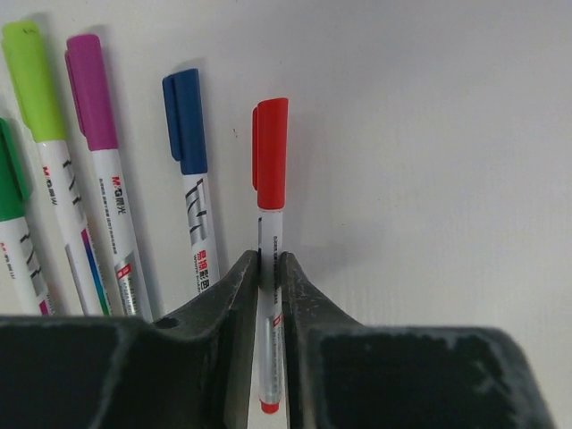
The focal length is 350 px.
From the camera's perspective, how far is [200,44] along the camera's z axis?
14.0 cm

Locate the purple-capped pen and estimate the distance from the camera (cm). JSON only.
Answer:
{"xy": [90, 94], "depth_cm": 13.1}

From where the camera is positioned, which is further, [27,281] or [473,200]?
[473,200]

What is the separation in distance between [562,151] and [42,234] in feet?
0.799

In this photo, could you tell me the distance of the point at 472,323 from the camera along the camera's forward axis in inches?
7.13

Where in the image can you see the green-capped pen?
[7,174]

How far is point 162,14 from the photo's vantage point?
136mm

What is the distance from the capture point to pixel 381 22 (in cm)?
14.9

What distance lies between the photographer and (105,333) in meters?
0.034

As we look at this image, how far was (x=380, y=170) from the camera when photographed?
0.525 feet

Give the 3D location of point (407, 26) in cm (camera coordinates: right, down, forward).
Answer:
(5.4, -8.3, 15.1)

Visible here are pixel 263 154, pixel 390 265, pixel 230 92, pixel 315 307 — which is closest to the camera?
pixel 315 307

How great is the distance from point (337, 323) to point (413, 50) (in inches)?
5.18

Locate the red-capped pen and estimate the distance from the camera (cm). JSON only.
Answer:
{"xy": [270, 152], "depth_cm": 11.9}

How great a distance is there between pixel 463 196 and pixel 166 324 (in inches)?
5.90

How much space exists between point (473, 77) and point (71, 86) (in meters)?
0.171

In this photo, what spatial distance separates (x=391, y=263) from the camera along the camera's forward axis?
6.63 inches

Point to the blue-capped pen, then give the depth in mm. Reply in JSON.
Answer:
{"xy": [186, 121], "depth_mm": 136}

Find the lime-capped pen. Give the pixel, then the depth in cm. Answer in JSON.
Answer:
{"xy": [32, 80], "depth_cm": 12.7}

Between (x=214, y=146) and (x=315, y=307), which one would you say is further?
(x=214, y=146)

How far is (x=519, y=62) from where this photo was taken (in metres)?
0.162

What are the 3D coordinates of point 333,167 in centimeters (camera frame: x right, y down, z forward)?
(2.2, -2.2, 15.6)
